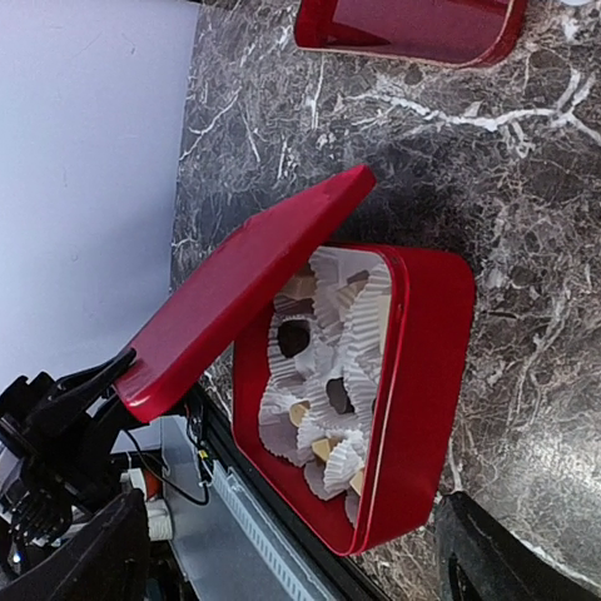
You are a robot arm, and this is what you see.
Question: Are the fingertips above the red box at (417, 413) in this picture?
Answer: nope

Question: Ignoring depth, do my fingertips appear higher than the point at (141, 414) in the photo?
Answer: nope

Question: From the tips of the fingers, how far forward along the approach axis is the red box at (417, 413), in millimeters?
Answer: 103mm

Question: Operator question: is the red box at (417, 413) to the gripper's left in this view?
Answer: nope

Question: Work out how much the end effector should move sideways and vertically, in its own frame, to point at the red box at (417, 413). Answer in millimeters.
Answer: 65mm to the right, then 56mm down

